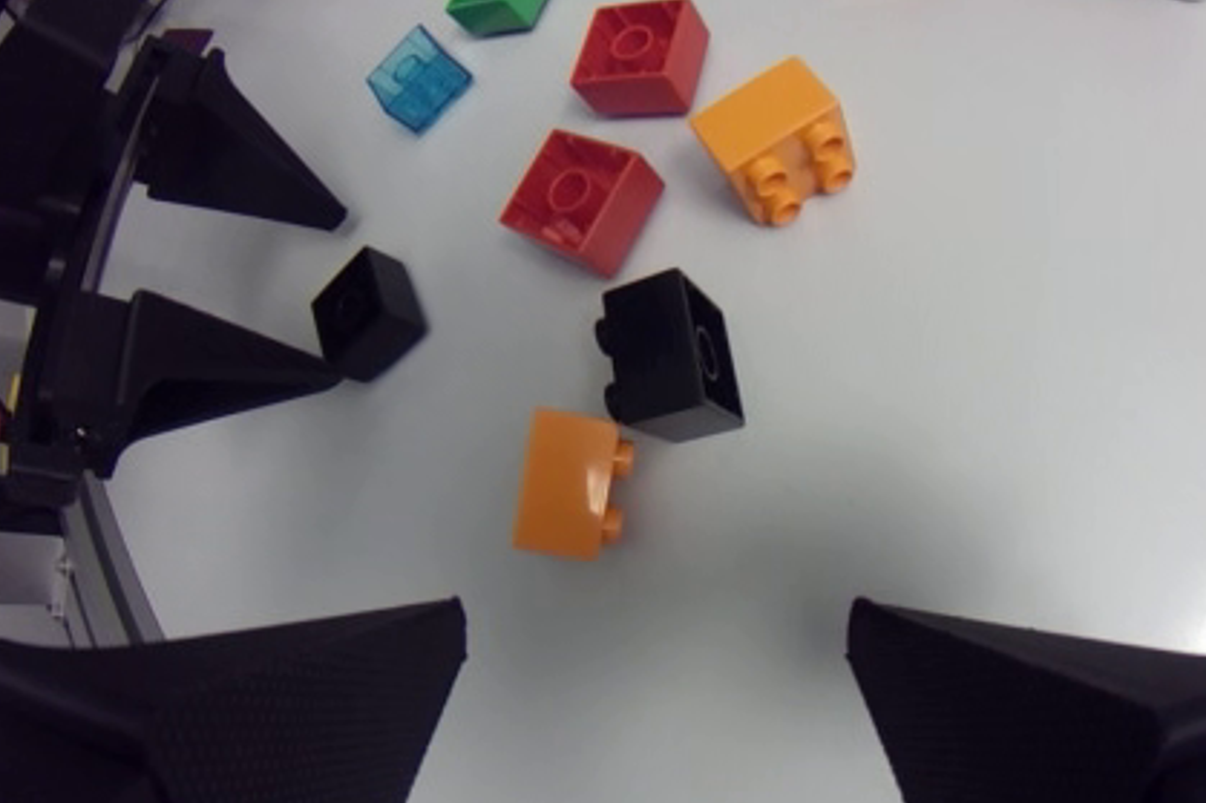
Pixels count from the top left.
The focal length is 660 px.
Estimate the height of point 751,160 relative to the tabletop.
3.0 centimetres.

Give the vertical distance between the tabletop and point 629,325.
3.1 centimetres.

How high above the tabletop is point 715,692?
0.0 centimetres.

